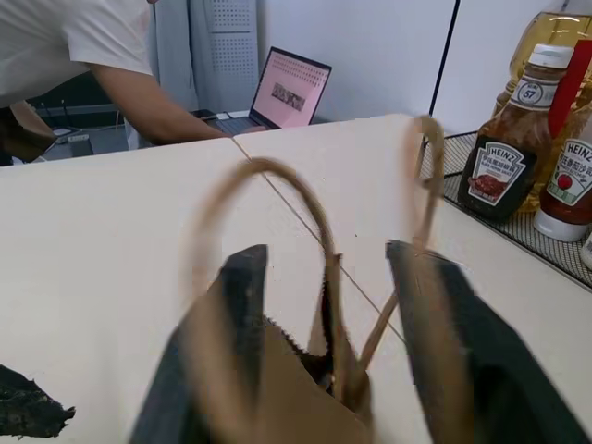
- which nearer the point at column 570, row 248 vs the point at column 588, row 331: The point at column 588, row 331
- which nearer the point at column 412, row 358 vs the point at column 524, row 35: The point at column 412, row 358
- which nearer the point at column 259, row 307 vs the point at column 111, row 335: The point at column 259, row 307
- viewer distance to the point at column 429, row 276: 7.9 cm
